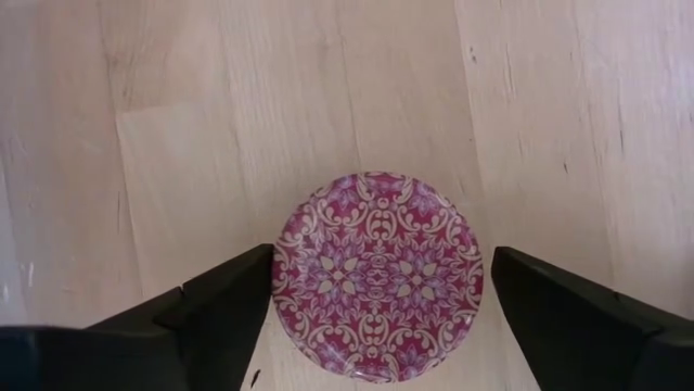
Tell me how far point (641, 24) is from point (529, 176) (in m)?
0.077

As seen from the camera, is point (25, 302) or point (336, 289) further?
point (25, 302)

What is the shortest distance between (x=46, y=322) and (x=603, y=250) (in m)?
0.229

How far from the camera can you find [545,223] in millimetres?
142

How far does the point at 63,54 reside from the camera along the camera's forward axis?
14.1 cm

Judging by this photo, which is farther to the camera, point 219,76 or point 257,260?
point 219,76

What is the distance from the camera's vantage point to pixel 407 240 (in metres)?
0.106

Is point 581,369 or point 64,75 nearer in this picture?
point 581,369

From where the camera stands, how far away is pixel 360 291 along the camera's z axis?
0.107 metres

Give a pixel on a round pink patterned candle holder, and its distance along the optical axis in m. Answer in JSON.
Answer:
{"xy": [377, 276], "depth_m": 0.106}

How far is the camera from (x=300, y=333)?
0.107 metres

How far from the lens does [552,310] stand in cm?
7.9

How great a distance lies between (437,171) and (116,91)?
134mm

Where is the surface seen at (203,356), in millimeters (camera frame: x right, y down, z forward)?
(-28, 30, 67)

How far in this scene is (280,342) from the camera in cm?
14.2

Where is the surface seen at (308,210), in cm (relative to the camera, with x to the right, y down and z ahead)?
(-1.3, 0.3, 10.6)

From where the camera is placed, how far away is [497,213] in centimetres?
14.2
